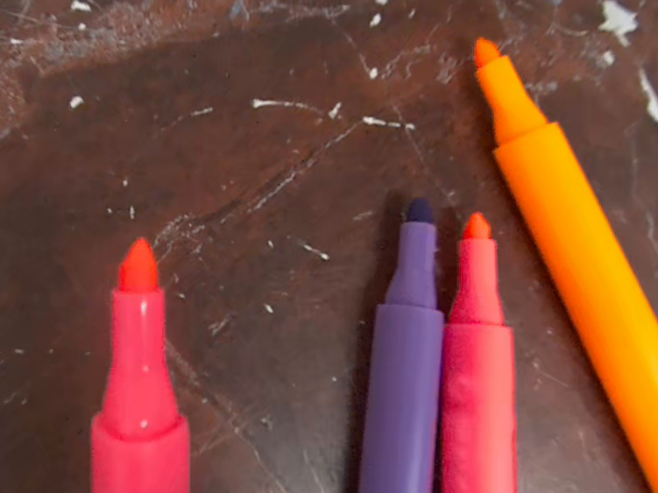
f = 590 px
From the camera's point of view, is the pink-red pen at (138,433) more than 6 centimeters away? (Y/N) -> Y
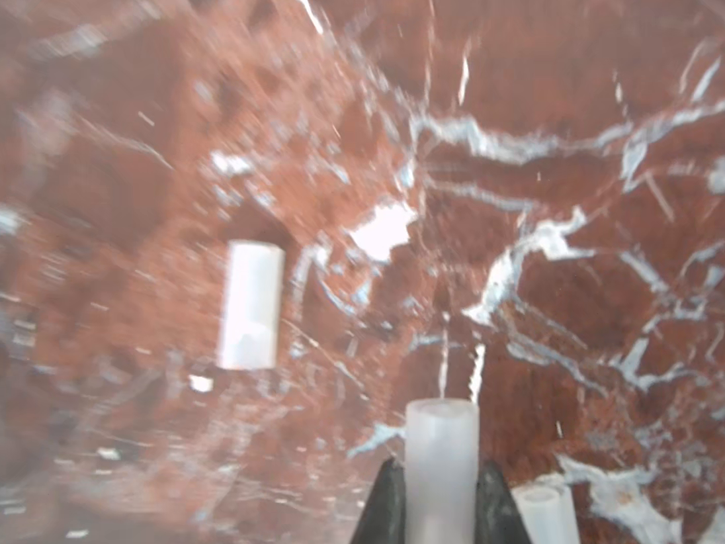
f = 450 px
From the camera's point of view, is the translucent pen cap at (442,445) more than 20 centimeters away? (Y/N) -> N
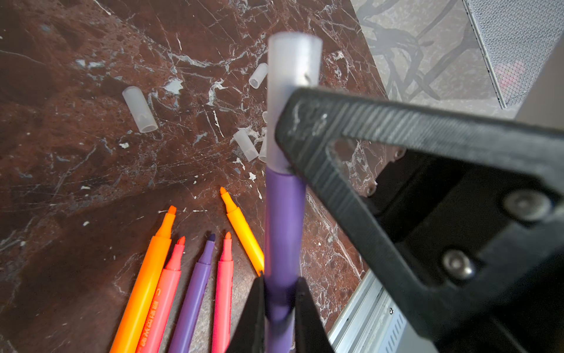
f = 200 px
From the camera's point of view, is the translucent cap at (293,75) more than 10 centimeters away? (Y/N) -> N
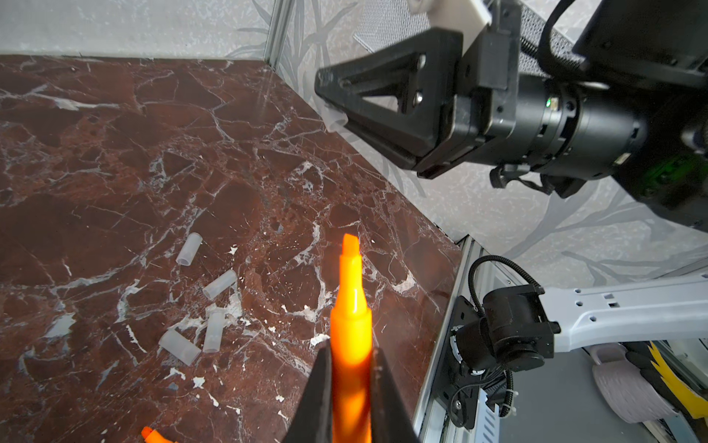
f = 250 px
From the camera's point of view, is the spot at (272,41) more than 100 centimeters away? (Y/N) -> N
